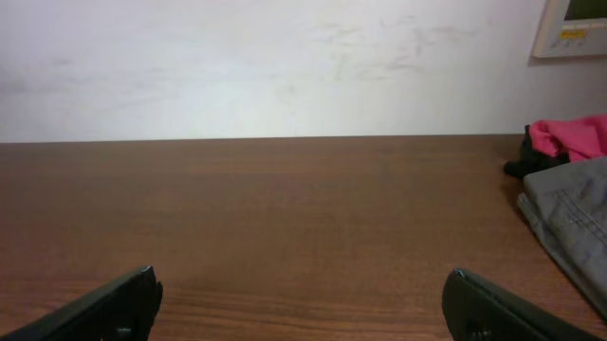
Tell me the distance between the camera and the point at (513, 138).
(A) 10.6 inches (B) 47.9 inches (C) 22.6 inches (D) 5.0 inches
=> C
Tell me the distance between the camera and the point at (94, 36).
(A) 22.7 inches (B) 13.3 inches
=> A
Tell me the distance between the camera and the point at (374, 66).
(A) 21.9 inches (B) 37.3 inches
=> A
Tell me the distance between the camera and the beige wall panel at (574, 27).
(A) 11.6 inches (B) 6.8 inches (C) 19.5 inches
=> C
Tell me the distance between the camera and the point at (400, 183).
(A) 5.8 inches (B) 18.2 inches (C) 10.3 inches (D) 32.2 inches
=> B
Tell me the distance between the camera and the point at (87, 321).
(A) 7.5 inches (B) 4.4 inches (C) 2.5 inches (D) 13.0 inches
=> C
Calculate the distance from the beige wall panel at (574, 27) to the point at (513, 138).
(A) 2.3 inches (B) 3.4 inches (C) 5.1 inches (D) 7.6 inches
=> D
